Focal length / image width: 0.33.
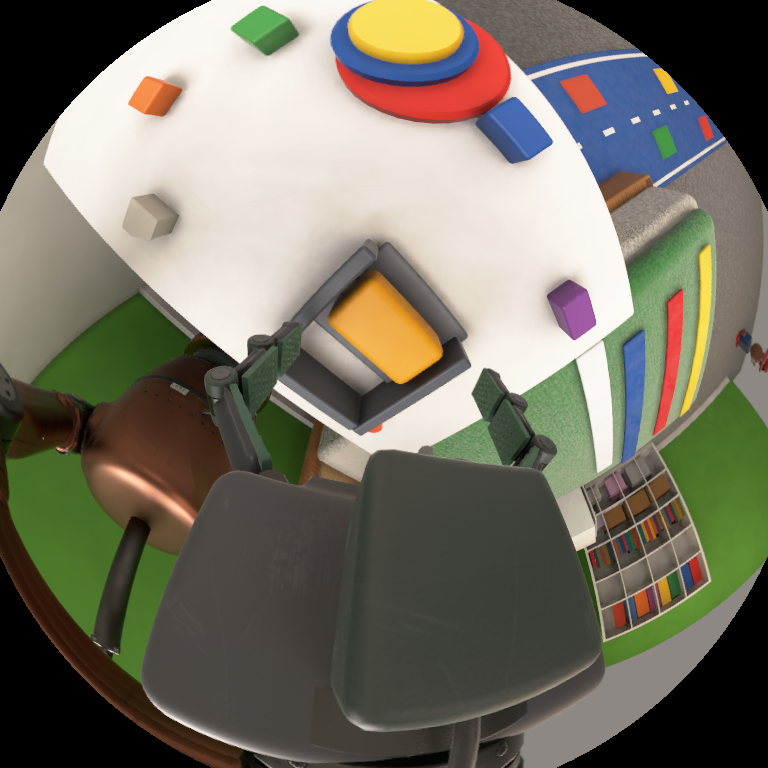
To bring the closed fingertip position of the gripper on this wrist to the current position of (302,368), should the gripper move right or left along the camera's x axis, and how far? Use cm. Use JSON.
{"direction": "left", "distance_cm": 8.6}

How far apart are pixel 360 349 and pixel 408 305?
0.180 feet

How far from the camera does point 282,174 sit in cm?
14.8

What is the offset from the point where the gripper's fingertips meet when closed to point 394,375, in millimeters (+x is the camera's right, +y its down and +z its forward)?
(3, 7, 52)

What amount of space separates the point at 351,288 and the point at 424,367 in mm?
91

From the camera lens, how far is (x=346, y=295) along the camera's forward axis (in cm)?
18.7

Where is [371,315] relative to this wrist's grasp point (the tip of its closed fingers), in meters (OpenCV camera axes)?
(-0.015, -0.037, 0.016)

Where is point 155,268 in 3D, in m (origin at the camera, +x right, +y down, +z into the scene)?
(-0.262, -0.132, 0.184)

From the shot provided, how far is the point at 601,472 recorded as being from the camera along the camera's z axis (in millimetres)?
972

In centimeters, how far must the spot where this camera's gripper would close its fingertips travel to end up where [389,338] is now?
3.6

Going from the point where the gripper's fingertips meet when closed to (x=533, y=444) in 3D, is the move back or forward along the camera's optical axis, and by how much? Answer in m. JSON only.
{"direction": "back", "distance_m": 0.061}

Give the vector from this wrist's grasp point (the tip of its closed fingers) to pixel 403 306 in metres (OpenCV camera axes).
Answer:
(0.009, -0.045, 0.018)

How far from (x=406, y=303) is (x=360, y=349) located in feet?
0.179

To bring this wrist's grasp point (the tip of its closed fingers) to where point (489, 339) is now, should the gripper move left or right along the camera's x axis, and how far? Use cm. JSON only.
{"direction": "right", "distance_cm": 10.5}

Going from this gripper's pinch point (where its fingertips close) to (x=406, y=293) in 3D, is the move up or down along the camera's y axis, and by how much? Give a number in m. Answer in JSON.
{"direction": "up", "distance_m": 0.063}

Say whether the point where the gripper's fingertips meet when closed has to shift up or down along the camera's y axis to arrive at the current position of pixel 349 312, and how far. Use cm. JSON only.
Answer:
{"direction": "up", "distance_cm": 3.9}

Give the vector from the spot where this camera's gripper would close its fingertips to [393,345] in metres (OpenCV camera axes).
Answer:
(0.002, -0.016, 0.032)

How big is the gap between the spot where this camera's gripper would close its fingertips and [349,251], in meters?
0.108

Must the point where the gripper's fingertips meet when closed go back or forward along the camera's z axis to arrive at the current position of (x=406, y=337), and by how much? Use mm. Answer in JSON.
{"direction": "forward", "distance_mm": 27}

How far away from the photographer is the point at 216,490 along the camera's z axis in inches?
1.59
